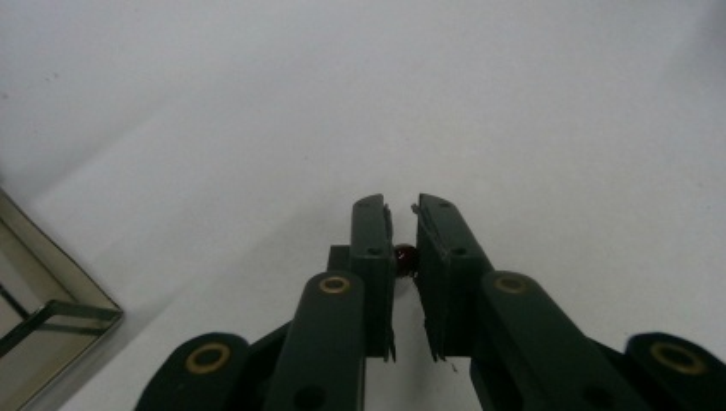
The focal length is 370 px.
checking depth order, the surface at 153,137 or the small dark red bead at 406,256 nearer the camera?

small dark red bead at 406,256

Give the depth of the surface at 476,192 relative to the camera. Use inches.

5.2

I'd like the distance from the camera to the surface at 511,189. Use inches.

5.3

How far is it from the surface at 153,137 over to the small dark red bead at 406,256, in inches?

4.0

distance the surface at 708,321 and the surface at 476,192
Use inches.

3.3

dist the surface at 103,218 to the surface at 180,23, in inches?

3.5

